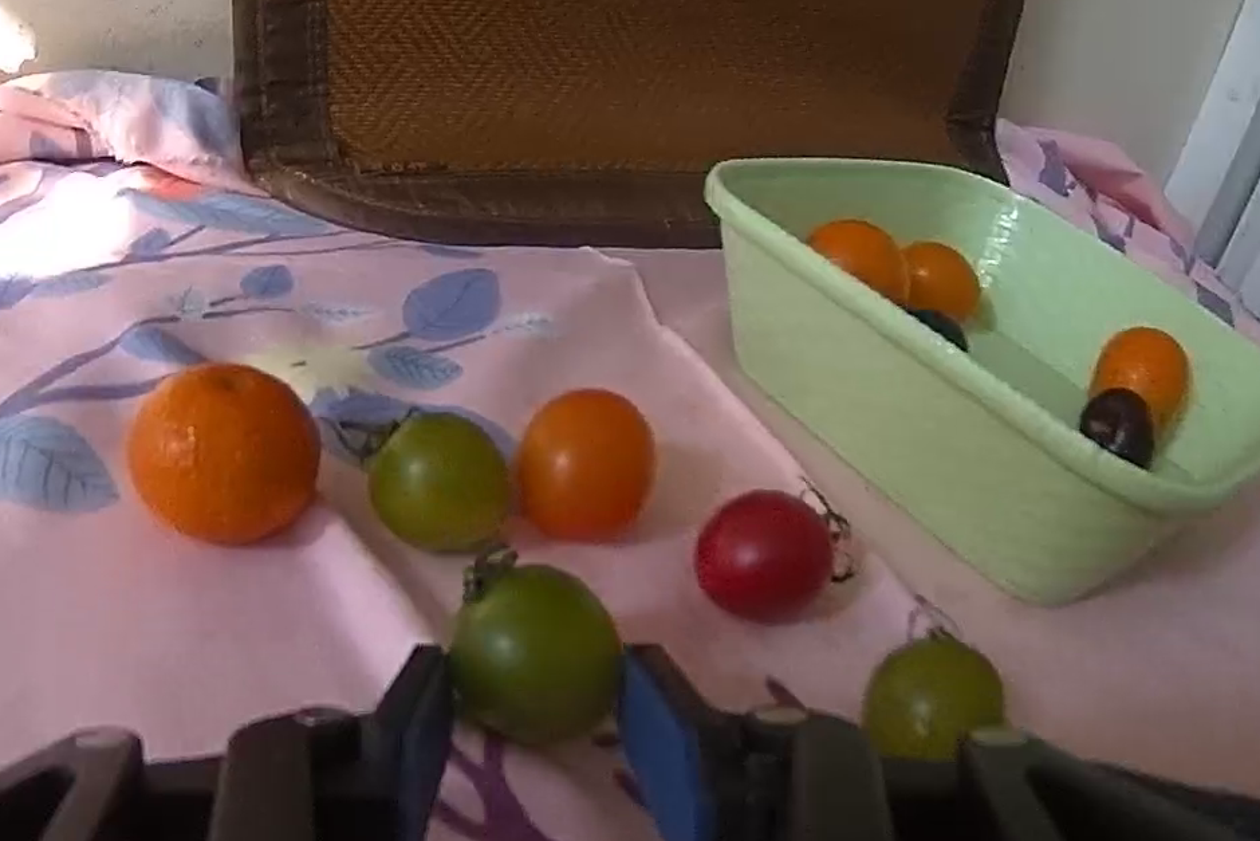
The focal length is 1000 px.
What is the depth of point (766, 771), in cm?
10.5
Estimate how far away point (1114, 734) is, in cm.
19.5
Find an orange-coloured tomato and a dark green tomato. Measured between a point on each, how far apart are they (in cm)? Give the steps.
Orange-coloured tomato: at (583, 463), depth: about 19.8 cm
Dark green tomato: at (535, 653), depth: about 14.4 cm
Gap in the image plane: about 2.8 cm
Depth gap = 19.8 - 14.4 = 5.4 cm
Distance = sqrt(gap in the image plane^2 + depth gap^2) = sqrt(2.8^2 + 5.4^2) = 6.1 cm
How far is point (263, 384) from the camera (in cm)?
18.9
